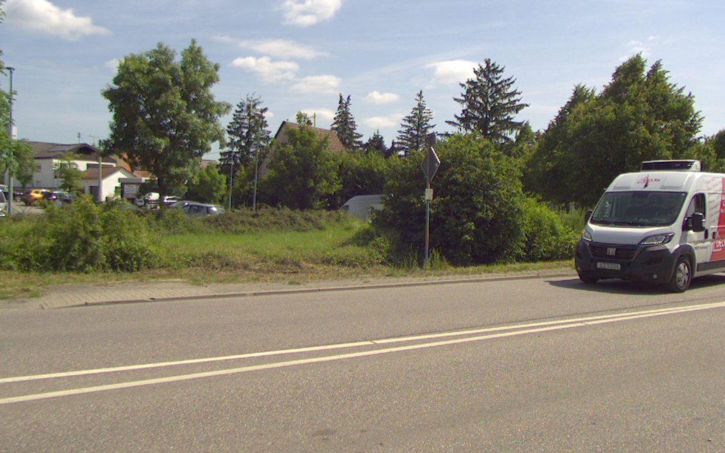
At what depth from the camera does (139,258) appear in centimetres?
1468

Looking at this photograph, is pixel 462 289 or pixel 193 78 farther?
pixel 193 78

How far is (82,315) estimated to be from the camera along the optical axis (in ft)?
24.9

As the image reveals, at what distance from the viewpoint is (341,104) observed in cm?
7234

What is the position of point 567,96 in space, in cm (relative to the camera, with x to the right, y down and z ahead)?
(1339, -824, 4011)

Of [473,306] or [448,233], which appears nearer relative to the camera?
[473,306]

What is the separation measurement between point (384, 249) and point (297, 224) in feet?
37.2

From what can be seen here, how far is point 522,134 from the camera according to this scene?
61.0 meters

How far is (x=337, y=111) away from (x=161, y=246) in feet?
186

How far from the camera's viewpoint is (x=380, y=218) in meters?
22.8

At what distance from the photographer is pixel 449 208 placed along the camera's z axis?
20520 mm

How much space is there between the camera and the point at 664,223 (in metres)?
12.5

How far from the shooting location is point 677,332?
7672 mm

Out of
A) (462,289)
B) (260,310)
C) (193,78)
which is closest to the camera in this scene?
(260,310)

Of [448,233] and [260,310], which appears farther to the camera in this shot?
[448,233]

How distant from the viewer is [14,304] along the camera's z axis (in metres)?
8.20

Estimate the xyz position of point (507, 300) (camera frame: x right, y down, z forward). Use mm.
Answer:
(2355, 1159, 9997)

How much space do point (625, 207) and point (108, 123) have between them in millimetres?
19842

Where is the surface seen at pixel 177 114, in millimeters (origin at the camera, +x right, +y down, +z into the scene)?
(-7775, -4534, 24556)

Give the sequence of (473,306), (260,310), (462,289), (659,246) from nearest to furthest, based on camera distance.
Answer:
(260,310) < (473,306) < (462,289) < (659,246)

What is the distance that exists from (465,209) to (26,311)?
48.6ft

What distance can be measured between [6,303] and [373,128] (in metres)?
66.7

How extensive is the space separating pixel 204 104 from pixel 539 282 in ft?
59.6
